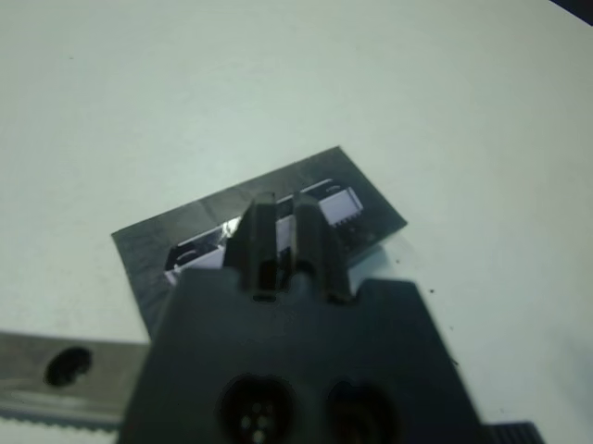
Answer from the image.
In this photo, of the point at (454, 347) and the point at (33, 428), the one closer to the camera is the point at (33, 428).
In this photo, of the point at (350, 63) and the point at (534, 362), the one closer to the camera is the point at (534, 362).
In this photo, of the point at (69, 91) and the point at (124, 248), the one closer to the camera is the point at (124, 248).
